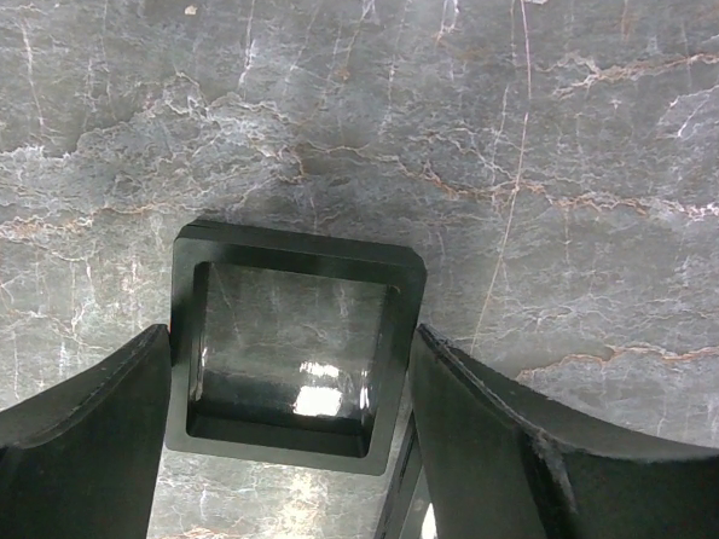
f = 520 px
Question: Distance, the surface at (465, 502) to the surface at (651, 404)?
Answer: 4.4 inches

Question: Which has the lower depth value, the surface at (476, 164) or the surface at (135, 502)?
Answer: the surface at (135, 502)

Question: what's the real distance the surface at (476, 164) to the surface at (77, 196)
Answer: 4.7 inches

Question: How far is the surface at (465, 502) from me, looking through this camera?
Answer: 4.0 inches

Question: Along the optical axis, what's the offset from the surface at (169, 369) to the surface at (651, 404)?
Answer: 2.0 inches

Question: depth from camera for the surface at (77, 196)
Answer: 5.9 inches

Question: depth from camera for the surface at (371, 381)
Answer: 6.6 inches

